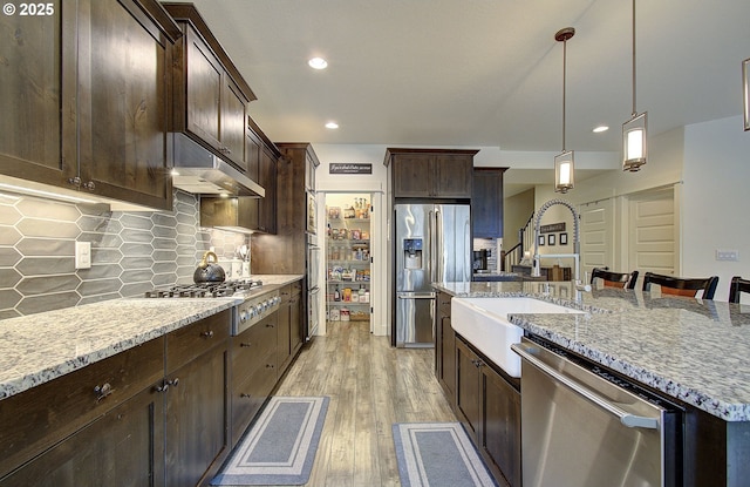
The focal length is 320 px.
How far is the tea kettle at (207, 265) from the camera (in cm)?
229.1
